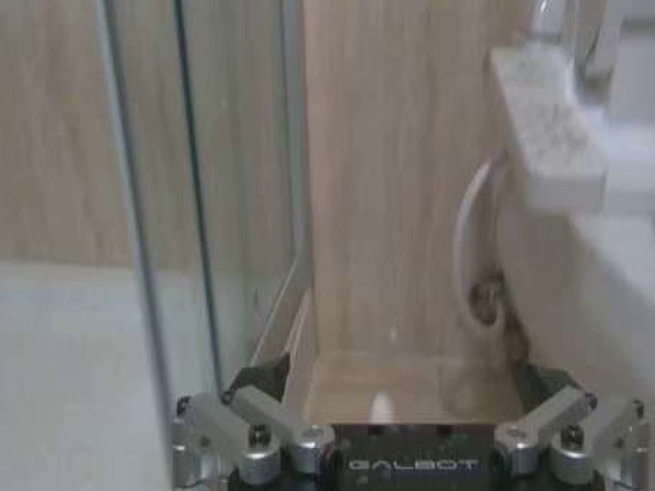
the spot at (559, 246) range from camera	47.8cm.
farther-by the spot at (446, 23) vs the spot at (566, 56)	24.5cm.
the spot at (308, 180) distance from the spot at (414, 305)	28.3cm.
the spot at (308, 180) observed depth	88.7cm.
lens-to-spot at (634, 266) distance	37.7cm.
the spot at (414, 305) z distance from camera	92.8cm.
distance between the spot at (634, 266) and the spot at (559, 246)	10.4cm.
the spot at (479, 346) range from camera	93.3cm.
